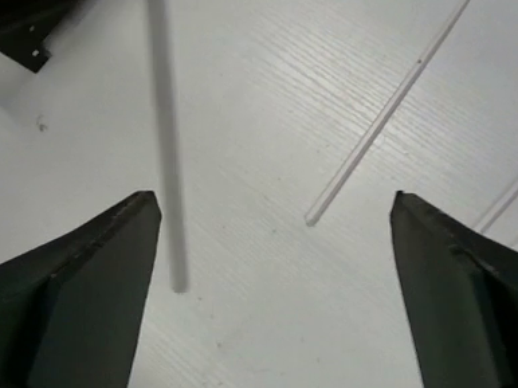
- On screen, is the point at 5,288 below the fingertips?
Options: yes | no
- yes
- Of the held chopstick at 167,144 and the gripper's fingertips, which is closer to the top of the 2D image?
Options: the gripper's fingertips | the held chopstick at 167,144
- the held chopstick at 167,144
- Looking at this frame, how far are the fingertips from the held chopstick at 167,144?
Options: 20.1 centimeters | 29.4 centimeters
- 29.4 centimeters
